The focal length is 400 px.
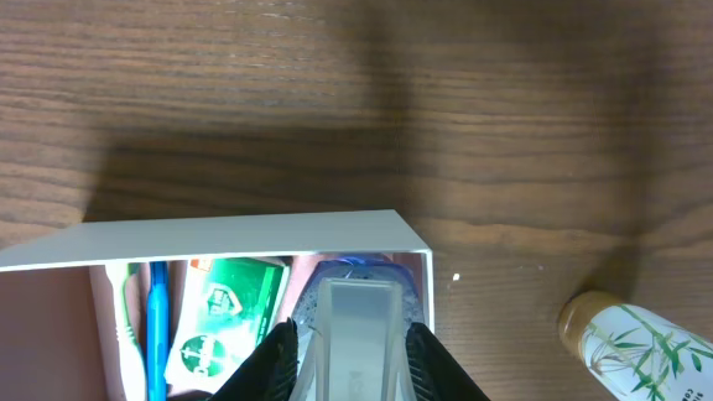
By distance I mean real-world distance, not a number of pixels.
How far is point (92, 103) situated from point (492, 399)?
31.6cm

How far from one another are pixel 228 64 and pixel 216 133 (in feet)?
0.130

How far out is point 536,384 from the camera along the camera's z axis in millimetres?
274

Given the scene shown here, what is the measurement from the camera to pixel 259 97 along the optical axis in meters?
0.234

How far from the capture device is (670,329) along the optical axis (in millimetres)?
205

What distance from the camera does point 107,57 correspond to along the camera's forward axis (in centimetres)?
22.5

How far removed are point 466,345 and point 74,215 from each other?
0.851ft

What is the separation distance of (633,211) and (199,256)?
26.2cm

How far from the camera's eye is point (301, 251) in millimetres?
156

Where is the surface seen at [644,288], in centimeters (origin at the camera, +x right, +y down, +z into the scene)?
(19.3, 5.9, 26.9)

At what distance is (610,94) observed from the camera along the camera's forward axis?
248 mm

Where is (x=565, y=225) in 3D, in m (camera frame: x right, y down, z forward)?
(0.134, 0.016, 0.258)

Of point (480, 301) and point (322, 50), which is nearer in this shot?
point (322, 50)

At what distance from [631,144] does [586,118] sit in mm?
35

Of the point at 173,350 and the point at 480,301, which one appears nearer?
the point at 173,350

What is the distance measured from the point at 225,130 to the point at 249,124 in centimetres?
1.4

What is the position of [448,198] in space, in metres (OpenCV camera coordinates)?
(0.057, -0.001, 0.251)

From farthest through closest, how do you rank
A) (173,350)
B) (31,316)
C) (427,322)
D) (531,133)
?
(531,133) → (173,350) → (31,316) → (427,322)

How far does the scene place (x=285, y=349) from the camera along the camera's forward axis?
3.16 inches

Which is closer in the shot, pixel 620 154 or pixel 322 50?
pixel 322 50

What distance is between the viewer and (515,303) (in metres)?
0.264

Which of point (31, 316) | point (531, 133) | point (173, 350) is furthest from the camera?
point (531, 133)

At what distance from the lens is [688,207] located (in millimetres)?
262
